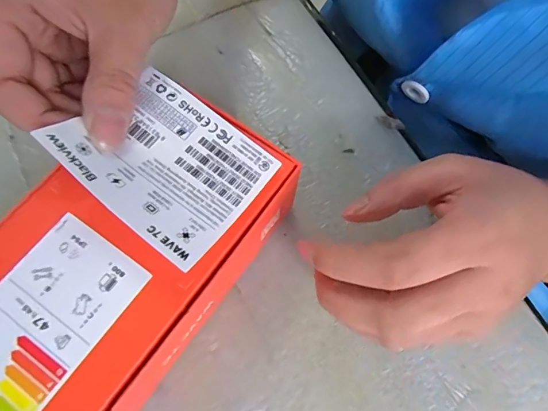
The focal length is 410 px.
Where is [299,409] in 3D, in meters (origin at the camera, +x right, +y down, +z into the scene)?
(0.013, 0.104, 0.210)

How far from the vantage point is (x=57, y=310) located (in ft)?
0.54

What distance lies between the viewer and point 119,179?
16.7cm

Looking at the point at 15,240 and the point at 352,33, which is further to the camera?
the point at 352,33

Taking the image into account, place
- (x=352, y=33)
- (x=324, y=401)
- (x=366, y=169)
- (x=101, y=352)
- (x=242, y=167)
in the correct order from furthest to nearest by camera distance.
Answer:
1. (x=352, y=33)
2. (x=366, y=169)
3. (x=324, y=401)
4. (x=242, y=167)
5. (x=101, y=352)

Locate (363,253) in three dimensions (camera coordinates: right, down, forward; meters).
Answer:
(0.035, 0.019, 0.160)

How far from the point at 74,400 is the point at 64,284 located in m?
0.04

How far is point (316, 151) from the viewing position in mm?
261

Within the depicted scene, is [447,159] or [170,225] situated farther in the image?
[447,159]

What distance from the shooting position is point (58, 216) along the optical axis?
0.592 feet

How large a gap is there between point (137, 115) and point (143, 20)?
0.04 meters

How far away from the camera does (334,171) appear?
0.839 ft

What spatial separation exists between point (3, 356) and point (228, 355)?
4.01 inches

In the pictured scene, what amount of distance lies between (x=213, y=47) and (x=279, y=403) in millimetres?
228

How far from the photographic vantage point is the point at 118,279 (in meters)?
0.17

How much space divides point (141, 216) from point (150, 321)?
4.3 cm

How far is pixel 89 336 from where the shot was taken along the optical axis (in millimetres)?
162

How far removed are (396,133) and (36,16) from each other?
0.674ft

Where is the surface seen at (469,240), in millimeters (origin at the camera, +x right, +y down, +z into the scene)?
(74, 13, 158)

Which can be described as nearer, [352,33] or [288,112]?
[288,112]

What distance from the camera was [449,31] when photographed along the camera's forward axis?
0.26 meters

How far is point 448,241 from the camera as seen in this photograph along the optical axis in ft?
0.51

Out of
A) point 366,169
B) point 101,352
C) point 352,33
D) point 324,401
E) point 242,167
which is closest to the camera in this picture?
point 101,352
